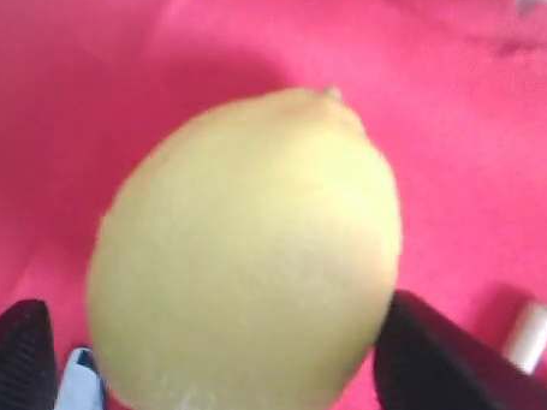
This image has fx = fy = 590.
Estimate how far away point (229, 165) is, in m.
0.10
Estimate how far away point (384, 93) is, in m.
0.14
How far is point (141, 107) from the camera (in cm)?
15.3
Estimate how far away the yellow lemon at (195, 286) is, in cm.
10.7
